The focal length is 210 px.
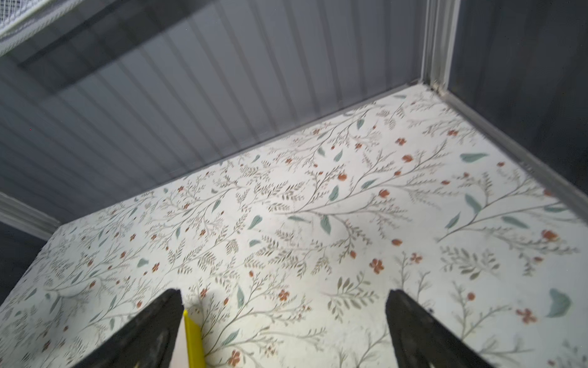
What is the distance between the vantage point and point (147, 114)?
0.474 meters

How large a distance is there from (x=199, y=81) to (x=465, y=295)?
1.754 feet

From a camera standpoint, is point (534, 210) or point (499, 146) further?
point (499, 146)

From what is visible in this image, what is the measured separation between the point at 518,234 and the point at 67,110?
80.7 cm

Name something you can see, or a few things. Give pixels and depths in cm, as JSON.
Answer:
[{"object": "tray", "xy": [192, 339], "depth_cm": 26.5}]

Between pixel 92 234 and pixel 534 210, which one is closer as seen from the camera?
pixel 534 210

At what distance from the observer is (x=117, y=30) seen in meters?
0.364

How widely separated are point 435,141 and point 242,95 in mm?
387

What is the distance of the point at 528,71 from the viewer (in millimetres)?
292

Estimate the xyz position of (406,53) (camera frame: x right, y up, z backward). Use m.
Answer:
(0.236, 0.257, -0.449)

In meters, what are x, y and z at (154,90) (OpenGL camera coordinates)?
(-0.302, 0.190, -0.440)

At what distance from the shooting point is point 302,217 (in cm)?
35.5

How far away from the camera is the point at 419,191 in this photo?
1.020 ft

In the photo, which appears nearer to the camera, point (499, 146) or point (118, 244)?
point (499, 146)

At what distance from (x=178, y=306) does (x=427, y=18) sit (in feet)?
1.831

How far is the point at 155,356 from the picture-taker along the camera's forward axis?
0.249 feet

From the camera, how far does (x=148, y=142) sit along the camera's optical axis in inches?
20.62

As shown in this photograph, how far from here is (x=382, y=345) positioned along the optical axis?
22.6 centimetres
